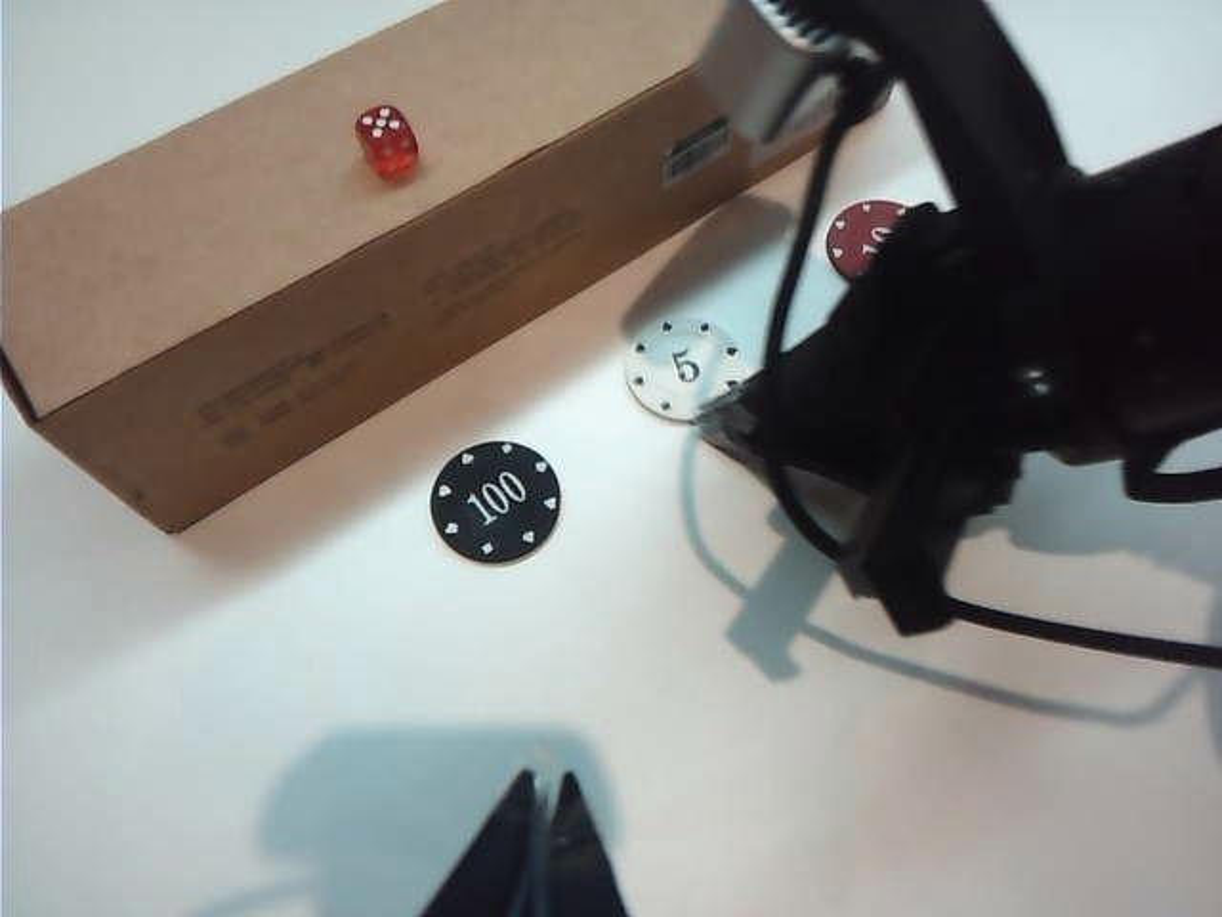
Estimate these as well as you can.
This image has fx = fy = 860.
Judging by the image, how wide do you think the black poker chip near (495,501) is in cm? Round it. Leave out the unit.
4
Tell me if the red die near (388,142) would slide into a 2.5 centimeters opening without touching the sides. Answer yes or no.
yes
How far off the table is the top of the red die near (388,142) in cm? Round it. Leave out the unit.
8
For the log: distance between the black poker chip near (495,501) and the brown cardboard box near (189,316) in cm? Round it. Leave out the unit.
9
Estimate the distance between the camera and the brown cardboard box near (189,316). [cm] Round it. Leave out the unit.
21
